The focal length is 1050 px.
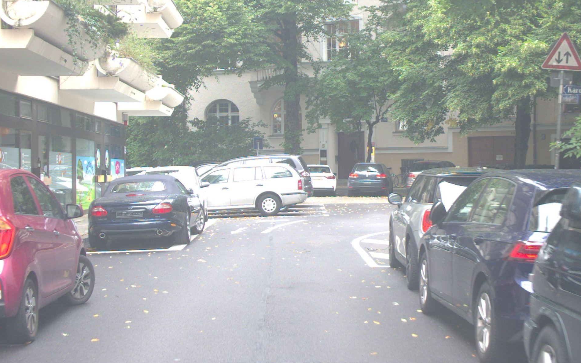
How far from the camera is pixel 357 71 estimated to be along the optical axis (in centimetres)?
4552

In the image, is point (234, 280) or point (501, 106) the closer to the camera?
point (234, 280)

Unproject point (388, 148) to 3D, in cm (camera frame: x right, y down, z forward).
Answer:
(513, -173, 5474)

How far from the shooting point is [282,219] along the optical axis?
85.8 ft

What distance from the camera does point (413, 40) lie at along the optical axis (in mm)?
43803

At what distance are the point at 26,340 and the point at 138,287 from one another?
407 cm

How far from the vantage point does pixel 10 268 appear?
8.40m

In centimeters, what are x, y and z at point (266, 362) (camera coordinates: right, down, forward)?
(-18, 133, 775)

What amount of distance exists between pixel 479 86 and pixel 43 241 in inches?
1326

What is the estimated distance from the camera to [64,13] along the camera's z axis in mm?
17019

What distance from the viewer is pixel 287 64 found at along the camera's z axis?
1833 inches

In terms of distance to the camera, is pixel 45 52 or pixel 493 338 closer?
pixel 493 338

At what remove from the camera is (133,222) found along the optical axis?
1808cm

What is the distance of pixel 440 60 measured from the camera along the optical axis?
150 feet

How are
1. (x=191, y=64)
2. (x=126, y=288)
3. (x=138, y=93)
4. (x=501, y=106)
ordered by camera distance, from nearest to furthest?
(x=126, y=288) < (x=138, y=93) < (x=501, y=106) < (x=191, y=64)

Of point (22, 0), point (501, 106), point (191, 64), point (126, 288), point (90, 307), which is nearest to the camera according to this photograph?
point (90, 307)

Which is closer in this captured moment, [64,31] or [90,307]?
[90,307]

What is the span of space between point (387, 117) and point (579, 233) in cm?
4260

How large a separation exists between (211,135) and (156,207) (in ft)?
110

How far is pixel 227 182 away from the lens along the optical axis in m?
28.7

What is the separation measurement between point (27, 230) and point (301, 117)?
4222 cm

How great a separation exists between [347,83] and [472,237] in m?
36.2

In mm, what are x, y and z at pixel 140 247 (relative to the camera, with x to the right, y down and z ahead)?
(-2710, 1179, 18922)
